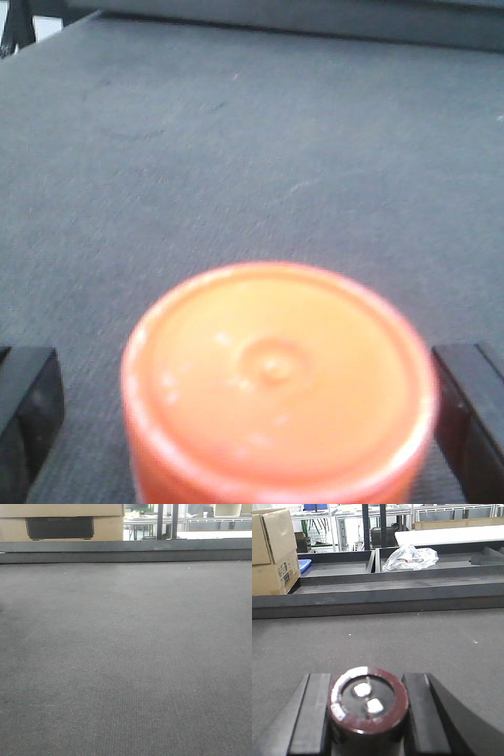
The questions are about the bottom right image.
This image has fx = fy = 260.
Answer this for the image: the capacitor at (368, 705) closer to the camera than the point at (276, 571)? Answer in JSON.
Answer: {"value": true}
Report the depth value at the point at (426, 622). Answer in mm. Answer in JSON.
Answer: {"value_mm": 712}
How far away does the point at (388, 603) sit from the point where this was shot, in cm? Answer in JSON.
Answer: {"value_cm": 75.7}
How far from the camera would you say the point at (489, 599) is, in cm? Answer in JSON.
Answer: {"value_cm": 75.3}
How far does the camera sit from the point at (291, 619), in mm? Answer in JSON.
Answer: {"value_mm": 776}
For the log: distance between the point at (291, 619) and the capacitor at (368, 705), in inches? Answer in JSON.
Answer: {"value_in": 29.0}
